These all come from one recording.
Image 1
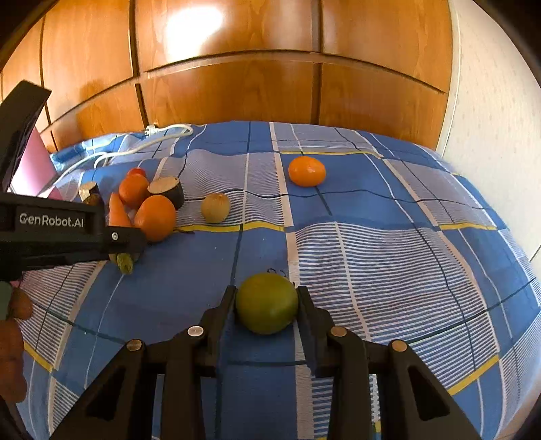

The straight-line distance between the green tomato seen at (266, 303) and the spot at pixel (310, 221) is 10 cm.
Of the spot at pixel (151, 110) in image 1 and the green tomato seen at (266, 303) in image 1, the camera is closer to the green tomato seen at (266, 303) in image 1.
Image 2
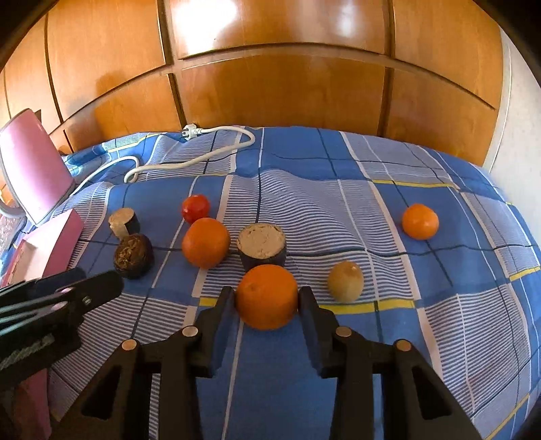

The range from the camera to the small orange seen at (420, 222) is 15 cm.
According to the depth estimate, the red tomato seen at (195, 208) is 18 cm from the camera.
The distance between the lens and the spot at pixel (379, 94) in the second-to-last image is 34 cm.
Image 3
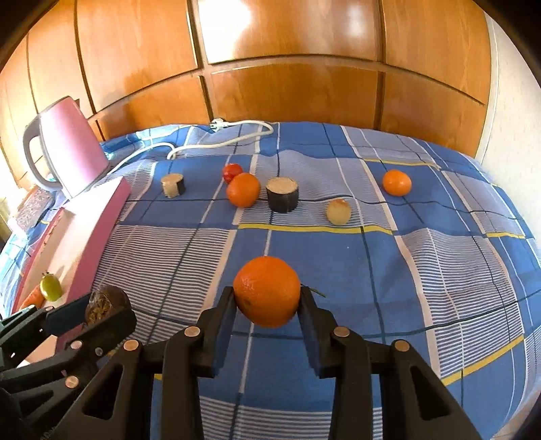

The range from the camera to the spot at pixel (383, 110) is 35 cm.
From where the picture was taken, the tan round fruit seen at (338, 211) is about 19 cm away.
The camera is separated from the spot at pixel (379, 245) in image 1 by 15 cm.
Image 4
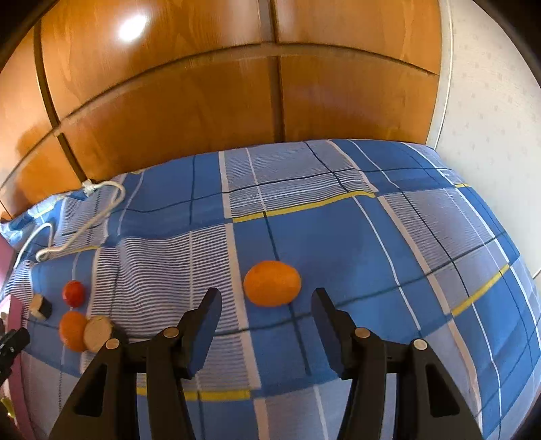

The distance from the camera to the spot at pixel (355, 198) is 21 cm.
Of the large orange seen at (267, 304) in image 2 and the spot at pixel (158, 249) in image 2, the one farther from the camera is the spot at pixel (158, 249) in image 2.
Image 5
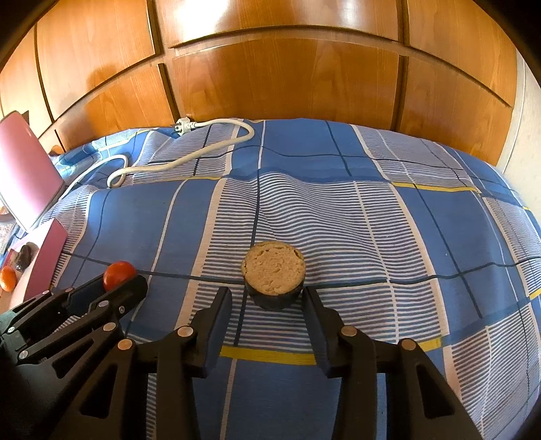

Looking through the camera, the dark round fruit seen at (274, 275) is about 11 cm away.
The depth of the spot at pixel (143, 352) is 6 cm.
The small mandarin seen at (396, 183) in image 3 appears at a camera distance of 21 cm.
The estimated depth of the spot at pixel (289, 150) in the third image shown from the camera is 30 cm.
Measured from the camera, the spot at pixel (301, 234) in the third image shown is 20 cm away.
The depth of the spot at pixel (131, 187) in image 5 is 19 cm.
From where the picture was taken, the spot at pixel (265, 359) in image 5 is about 10 cm away.
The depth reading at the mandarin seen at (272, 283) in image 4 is 13 cm.
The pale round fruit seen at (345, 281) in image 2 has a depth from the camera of 12 cm.
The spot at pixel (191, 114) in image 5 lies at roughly 30 cm from the camera.
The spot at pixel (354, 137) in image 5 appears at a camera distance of 24 cm.
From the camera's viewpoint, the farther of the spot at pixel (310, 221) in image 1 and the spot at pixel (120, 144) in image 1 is the spot at pixel (120, 144) in image 1.
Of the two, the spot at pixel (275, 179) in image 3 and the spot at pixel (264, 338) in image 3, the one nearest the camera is the spot at pixel (264, 338) in image 3.
